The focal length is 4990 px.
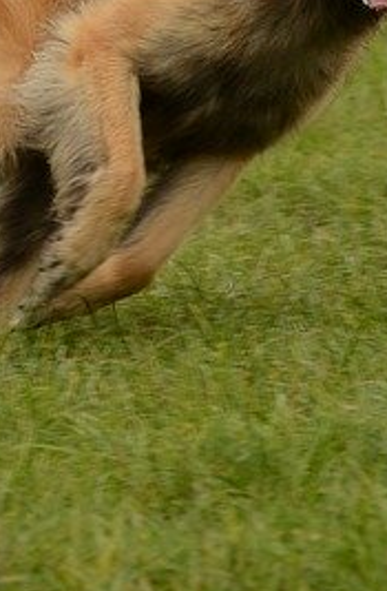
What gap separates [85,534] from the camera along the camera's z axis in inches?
312

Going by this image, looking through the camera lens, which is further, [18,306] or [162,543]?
[18,306]

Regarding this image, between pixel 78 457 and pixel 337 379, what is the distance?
1.16 metres

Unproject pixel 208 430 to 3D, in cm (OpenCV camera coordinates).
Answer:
(3, 24, 875)

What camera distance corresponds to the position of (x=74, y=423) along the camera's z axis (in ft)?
29.9

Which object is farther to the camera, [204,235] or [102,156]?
[204,235]

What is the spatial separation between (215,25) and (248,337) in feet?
2.72

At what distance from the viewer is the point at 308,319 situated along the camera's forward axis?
1098 cm

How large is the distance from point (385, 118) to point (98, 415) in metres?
6.04

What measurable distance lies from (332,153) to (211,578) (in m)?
6.88

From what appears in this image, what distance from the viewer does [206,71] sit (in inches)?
443

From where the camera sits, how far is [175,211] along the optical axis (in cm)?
1155

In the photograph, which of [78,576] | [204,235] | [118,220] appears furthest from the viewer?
[204,235]

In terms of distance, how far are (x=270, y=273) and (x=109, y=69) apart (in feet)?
3.83

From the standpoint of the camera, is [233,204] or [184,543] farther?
[233,204]

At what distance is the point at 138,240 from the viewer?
11414 mm

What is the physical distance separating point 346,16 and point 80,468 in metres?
2.84

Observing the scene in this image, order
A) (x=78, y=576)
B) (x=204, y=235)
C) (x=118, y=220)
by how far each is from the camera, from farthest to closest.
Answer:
(x=204, y=235), (x=118, y=220), (x=78, y=576)

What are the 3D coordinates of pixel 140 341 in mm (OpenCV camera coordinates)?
(-115, 100, 10788)

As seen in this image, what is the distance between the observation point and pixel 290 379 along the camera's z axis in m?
9.86

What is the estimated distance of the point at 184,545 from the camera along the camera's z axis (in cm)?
779

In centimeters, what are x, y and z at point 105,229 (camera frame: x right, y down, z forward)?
(-19, -15, 1097)

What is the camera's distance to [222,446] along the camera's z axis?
340 inches
